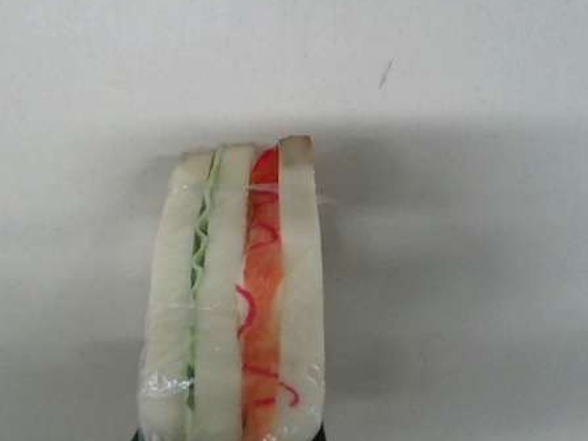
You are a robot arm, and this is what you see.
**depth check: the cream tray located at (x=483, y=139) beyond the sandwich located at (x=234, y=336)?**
yep

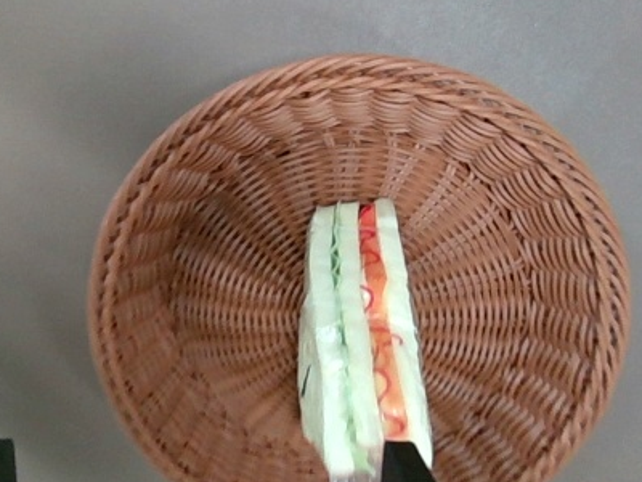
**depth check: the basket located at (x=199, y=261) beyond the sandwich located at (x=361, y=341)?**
yep

